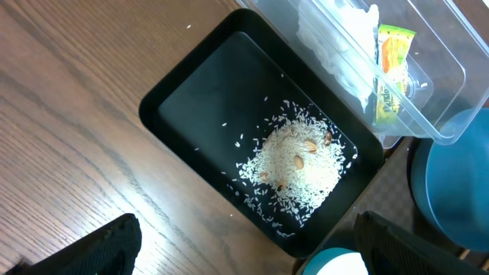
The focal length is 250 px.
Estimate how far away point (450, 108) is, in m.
0.31
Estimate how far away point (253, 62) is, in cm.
33.5
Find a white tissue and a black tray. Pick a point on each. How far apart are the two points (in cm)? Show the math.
White tissue: pixel (341, 60), depth ~ 31.0 cm
Black tray: pixel (241, 68), depth ~ 33.2 cm
Difference across the image ~ 12.6 cm
Depth difference = 33.2 - 31.0 = 2.2 cm
Total distance = sqrt(difference across the image**2 + depth difference**2) = sqrt(12.6**2 + 2.2**2) = 12.8 cm
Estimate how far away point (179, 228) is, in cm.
31.0
